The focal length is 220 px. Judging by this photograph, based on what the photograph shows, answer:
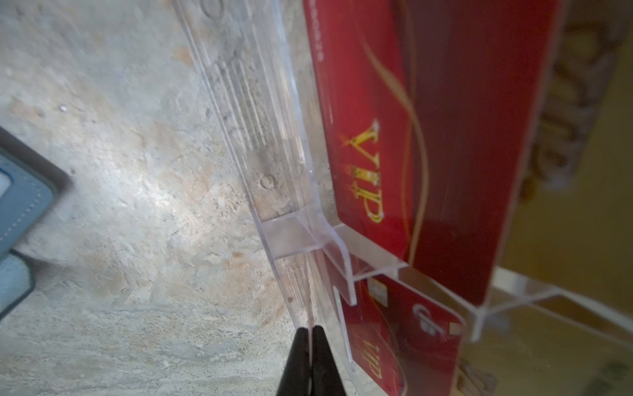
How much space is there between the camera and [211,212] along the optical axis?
107 mm

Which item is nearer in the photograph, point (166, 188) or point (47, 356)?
point (166, 188)

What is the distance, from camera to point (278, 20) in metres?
0.080

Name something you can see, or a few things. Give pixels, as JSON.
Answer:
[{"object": "clear acrylic stand", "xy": [267, 137]}]

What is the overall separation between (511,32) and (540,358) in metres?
0.072

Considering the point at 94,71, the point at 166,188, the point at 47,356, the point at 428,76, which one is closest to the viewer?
the point at 428,76

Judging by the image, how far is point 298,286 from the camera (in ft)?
0.459

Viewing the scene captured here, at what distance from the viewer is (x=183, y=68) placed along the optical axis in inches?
3.21

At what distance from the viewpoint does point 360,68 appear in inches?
2.04

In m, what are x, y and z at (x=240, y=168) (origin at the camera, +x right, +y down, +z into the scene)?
(-0.029, -0.019, 0.101)

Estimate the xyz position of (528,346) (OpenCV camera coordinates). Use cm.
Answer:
(5.9, 3.2, 5.8)

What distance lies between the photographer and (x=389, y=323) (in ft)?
0.272

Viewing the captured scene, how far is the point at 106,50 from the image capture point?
2.96 inches

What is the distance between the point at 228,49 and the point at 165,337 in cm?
15.0

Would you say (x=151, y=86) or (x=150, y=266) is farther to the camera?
(x=150, y=266)

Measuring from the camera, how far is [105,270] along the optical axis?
110mm

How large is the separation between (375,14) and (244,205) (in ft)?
0.281
